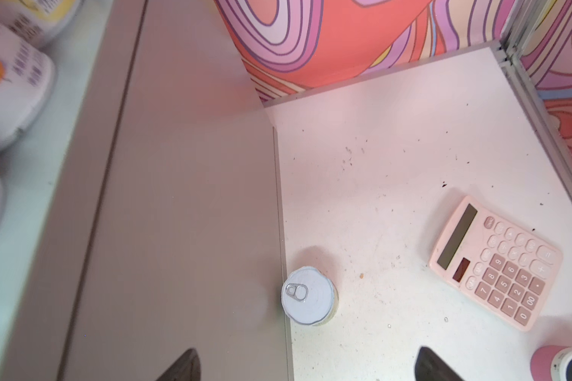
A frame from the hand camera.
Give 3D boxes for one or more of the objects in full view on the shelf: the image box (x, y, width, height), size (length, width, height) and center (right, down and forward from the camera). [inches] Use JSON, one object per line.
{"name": "pink calculator", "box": [429, 196, 134, 135], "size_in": [5.6, 4.7, 1.6], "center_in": [11.2, 3.6, 12.9]}

